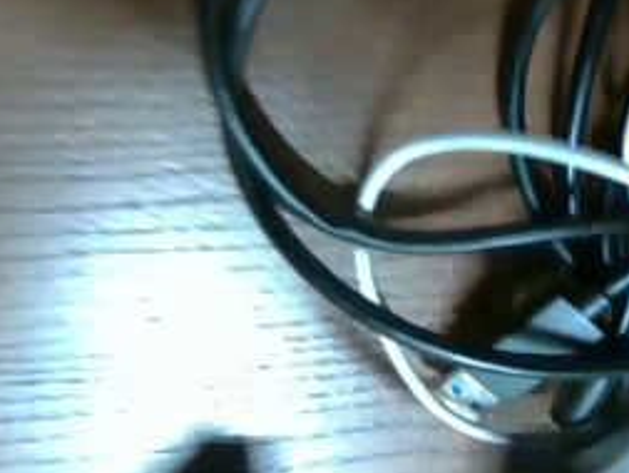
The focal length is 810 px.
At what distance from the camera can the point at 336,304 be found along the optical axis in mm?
160

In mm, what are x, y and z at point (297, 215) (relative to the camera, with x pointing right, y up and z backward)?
(-3, 4, -155)

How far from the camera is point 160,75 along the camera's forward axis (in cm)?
14.3

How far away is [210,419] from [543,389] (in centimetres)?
7.4

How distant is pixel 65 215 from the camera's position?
0.150 metres

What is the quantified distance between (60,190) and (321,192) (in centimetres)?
4.8

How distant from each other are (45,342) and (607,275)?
0.109 metres

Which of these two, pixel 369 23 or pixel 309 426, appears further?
pixel 309 426

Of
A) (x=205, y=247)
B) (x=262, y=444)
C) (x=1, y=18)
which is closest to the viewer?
(x=1, y=18)

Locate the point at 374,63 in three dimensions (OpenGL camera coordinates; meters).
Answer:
(0.011, 0.032, -0.148)

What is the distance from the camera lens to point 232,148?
14.8 cm

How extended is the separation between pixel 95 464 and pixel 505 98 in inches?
4.39

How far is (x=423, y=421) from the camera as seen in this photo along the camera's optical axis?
182 millimetres

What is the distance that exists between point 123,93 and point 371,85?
0.045 m

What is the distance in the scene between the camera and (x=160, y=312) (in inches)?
6.35

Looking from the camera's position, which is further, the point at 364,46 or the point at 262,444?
the point at 262,444

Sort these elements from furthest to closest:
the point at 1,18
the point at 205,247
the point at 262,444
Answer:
the point at 262,444
the point at 205,247
the point at 1,18

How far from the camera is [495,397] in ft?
0.581

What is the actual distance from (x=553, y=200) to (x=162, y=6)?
8.2cm

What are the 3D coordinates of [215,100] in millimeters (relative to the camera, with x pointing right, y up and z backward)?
(-17, 24, -144)

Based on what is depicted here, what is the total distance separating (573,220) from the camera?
0.505ft

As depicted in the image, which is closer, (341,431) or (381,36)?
(381,36)

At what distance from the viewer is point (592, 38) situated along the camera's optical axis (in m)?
0.148
